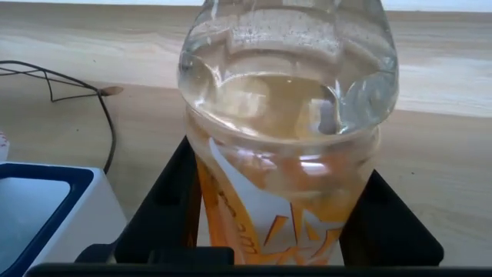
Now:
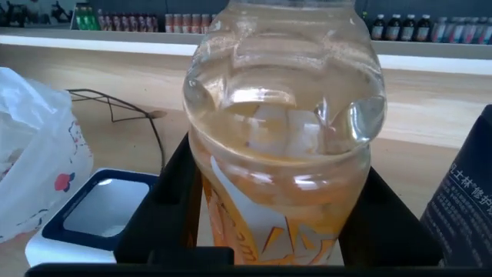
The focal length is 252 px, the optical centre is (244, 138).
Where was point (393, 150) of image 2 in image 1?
[395, 122]
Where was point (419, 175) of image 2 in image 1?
[428, 149]
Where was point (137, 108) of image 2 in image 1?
[86, 84]
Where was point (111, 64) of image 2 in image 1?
[45, 27]
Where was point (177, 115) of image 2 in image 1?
[137, 90]
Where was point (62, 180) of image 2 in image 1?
out of view
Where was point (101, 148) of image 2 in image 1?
[33, 134]
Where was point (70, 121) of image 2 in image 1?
out of view
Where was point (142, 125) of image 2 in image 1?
[90, 104]
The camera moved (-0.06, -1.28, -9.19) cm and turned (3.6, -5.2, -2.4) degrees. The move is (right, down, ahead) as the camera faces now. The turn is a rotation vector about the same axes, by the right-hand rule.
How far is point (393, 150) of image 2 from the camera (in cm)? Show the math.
Same point in image 1: (395, 122)
Lens distortion: small
With the camera's turn undone = (395, 122) rotated by (-3.6, 5.2, 2.4) degrees = (428, 145)
Parallax in x = 428 - 393 = 35 px
Pixels from centre = 428 - 244 = 184 px
Depth = (focal length · move right - pixels from centre · move ahead) / parallax = (252 · (-0.06) - 184 · (-9.19)) / 35 = (-15.12 - (-1690.96)) / 35 = 1675.84 / 35 = 47.9 cm
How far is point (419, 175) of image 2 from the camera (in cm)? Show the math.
Same point in image 1: (428, 149)
Lens distortion: small
With the camera's turn undone = (428, 149) rotated by (-3.6, 5.2, 2.4) degrees = (466, 175)
Parallax in x = 466 - 419 = 47 px
Pixels from centre = 466 - 244 = 222 px
Depth = (focal length · move right - pixels from centre · move ahead) / parallax = (252 · (-0.06) - 222 · (-9.19)) / 47 = (-15.12 - (-2040.18)) / 47 = 2025.06 / 47 = 43.1 cm
